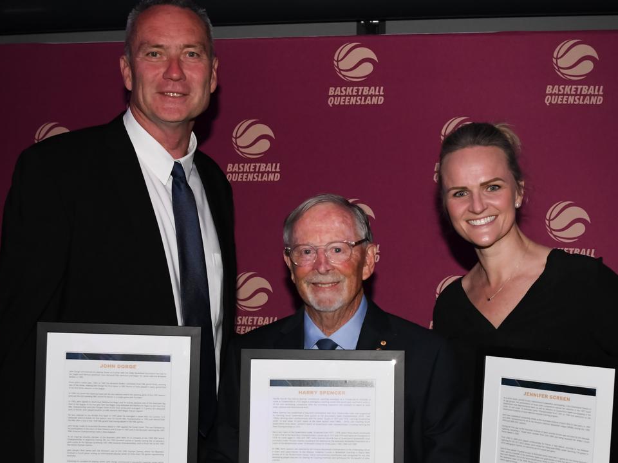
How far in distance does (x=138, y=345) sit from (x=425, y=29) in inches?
124

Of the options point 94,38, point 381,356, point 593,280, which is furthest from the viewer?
point 94,38

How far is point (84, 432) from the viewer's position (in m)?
2.07

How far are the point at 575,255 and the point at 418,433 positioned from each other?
1048 mm

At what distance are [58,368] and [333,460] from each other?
968mm

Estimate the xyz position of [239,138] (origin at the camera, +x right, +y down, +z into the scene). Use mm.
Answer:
(-431, -581, 3831)

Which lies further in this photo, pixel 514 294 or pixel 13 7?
pixel 13 7

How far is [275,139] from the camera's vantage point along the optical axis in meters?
3.80

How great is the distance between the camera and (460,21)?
420 cm

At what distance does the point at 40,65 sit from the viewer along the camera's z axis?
13.1 feet

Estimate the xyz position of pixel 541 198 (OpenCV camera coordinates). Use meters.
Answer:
(1.37, -0.20, 3.56)

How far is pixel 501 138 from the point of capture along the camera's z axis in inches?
101

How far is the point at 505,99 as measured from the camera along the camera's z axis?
3.59 metres

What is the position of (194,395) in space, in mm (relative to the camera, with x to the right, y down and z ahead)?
(-385, 552, 2065)

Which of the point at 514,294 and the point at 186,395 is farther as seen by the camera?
the point at 514,294

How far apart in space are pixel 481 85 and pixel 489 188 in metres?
1.30

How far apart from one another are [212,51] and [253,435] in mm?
1646

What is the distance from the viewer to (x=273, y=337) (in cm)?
240

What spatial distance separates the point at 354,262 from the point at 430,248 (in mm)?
1477

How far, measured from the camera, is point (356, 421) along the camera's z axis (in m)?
2.02

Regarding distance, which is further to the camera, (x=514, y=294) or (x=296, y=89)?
(x=296, y=89)

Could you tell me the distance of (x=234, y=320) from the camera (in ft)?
9.60

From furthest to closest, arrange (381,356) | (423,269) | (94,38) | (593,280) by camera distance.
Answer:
(94,38) → (423,269) → (593,280) → (381,356)
